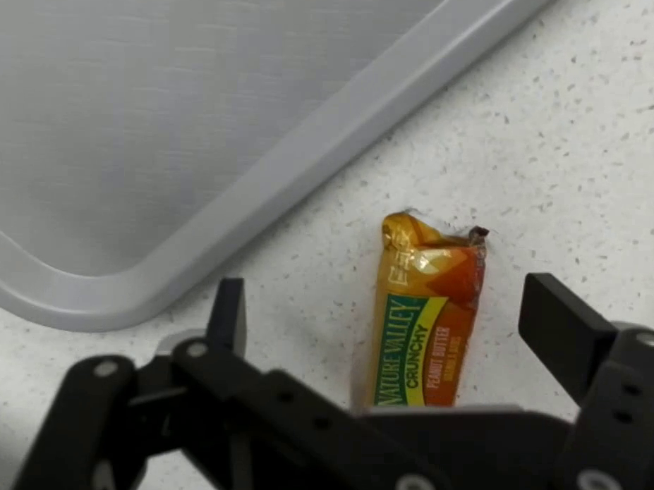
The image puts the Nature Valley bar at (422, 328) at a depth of twenty-three centimetres.
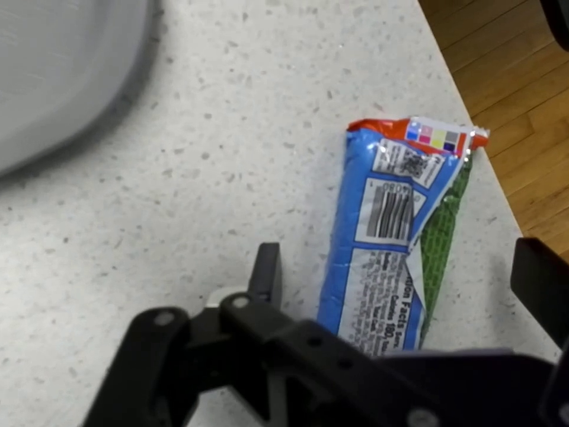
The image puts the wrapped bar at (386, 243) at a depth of sixteen centimetres.
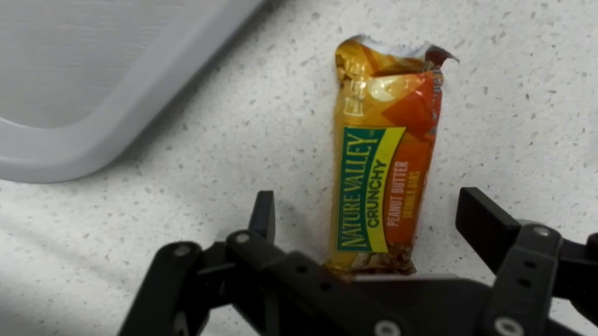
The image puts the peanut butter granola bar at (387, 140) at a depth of fourteen centimetres.
